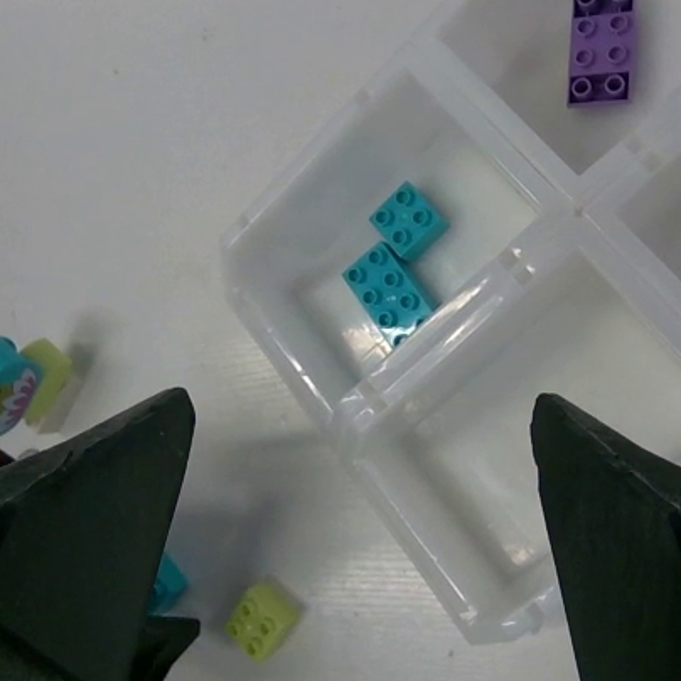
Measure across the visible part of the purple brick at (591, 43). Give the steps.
Actual span ~ 3.1 cm
Edge pixels: (569, 43), (633, 45)
Span in the image = sqrt((633 - 569)**2 + (45 - 43)**2) = 64 px
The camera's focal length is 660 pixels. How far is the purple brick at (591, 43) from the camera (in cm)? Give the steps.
Depth = focal length * actual span / span in the image = 660 * 3.1 / 64 = 32.0 cm
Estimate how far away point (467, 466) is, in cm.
36.6
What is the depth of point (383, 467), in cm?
34.7
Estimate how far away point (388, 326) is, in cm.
36.8
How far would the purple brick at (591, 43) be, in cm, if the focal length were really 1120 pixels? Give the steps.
Depth = focal length * actual span / span in the image = 1120 * 3.1 / 64 = 54.2 cm
